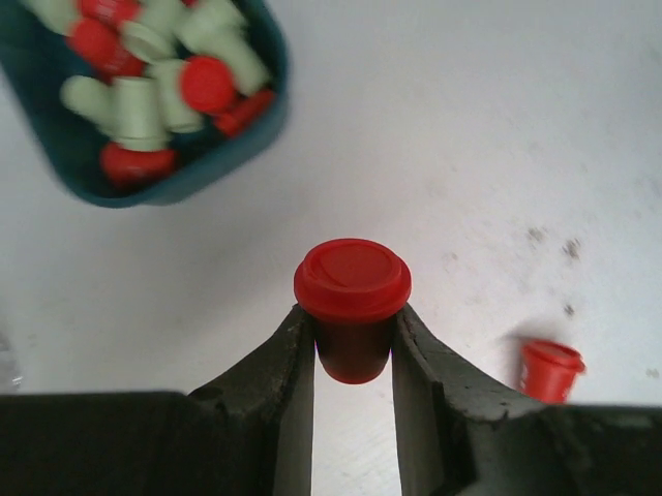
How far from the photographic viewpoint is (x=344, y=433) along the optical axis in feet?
0.92

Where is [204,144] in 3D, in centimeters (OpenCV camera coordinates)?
(-9.5, -7.9, 30.2)

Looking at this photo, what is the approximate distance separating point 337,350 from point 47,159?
23.4 cm

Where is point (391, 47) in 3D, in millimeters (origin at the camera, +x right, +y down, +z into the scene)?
(44, -149, 295)

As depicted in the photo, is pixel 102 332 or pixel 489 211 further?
pixel 102 332

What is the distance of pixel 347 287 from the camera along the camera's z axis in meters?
0.12

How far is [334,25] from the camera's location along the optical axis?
302mm

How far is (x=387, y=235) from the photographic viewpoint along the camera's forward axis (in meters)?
0.29

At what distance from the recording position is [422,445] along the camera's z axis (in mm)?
82

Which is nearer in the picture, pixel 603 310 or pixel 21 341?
pixel 603 310

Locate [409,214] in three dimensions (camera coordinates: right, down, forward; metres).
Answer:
(0.054, -0.025, 0.285)

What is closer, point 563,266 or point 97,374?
point 563,266

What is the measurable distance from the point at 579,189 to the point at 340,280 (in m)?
0.23

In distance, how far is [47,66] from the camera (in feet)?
0.97

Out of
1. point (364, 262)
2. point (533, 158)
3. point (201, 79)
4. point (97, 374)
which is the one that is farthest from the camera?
point (97, 374)

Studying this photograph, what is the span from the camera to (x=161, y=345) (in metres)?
0.30

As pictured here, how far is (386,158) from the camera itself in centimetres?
28.9

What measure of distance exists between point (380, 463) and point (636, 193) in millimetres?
253

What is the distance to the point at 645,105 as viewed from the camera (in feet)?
0.89

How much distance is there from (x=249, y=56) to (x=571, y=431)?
0.29 metres

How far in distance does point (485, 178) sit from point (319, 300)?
0.21 meters

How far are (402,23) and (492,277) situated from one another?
19.6 cm

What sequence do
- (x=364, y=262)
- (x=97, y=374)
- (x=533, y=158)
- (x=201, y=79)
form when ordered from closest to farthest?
(x=364, y=262)
(x=201, y=79)
(x=533, y=158)
(x=97, y=374)
